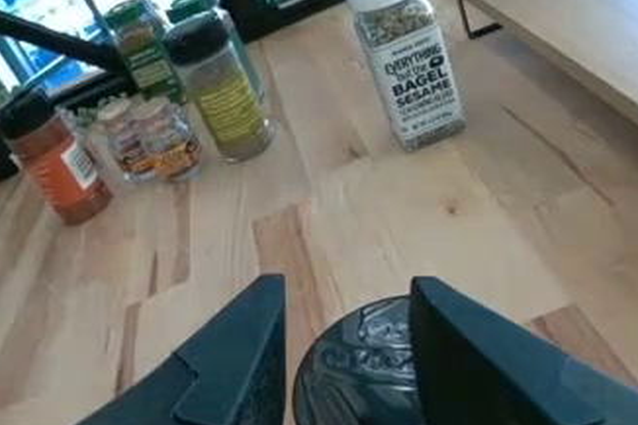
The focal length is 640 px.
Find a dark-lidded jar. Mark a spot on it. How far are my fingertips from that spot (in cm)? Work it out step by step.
Where the fingertips would meet: at (353, 303), depth ≈ 10.9 cm
Dark-lidded jar: at (204, 53), depth ≈ 43.7 cm
Forward = object depth − fingertip depth = 43.7 − 10.9 = 32.8 cm
Right of the fingertips ≈ -7.1 cm
Down from the fingertips ≈ -11.6 cm
Total distance = √(forward² + right² + down²) = √(32.8² + (-7.1)² + (-11.6)²) = 35.5 cm
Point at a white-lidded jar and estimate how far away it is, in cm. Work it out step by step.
Position in the image: (394, 14)
Edges: (371, 65), (444, 41)
Size in pixels = √((444 − 371)² + (65 − 41)²) = 77 px
Physical size ≈ 4.4 cm
Depth = focal length × physical size / size in pixels = 640 × 4.4 / 77 = 36.6 cm
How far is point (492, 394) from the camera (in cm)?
7.1
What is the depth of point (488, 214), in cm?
32.5
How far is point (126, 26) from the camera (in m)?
0.592
